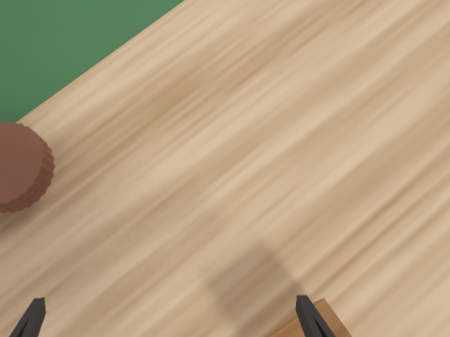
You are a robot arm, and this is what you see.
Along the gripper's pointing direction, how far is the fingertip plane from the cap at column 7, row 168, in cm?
6.9 cm
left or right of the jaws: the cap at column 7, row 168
left
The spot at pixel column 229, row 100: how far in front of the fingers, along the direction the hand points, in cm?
8.8 cm
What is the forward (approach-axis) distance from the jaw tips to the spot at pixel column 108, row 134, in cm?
8.6 cm
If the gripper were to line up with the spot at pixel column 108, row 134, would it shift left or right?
left
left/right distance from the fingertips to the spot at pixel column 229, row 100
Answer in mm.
right: 26 mm
